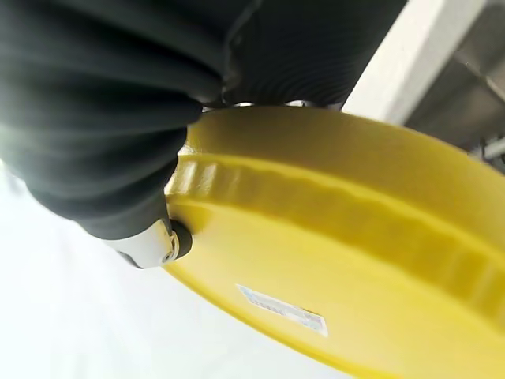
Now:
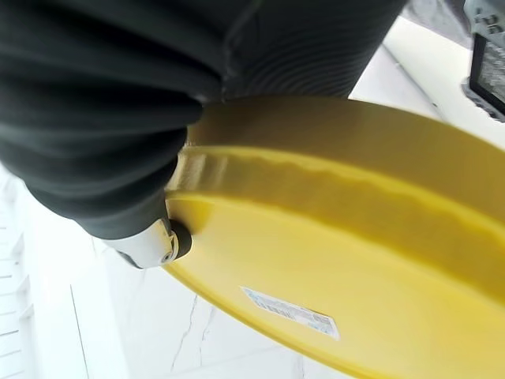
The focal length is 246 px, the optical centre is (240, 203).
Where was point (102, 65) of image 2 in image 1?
on the gripper
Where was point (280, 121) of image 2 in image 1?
moved
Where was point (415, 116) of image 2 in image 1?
moved
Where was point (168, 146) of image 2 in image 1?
on the gripper
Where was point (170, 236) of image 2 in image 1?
on the gripper
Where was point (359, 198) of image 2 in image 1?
moved
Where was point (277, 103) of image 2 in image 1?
moved
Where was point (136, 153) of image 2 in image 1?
on the gripper
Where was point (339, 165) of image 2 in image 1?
moved
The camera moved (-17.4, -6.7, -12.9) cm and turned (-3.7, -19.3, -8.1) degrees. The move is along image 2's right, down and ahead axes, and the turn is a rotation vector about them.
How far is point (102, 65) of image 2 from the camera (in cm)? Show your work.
Match in image 1: it moves with the camera, so can't triangulate
Estimated depth: about 4.4 cm
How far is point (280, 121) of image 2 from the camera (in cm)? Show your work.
Match in image 1: it moved, so can't triangulate
Estimated depth: about 7.2 cm
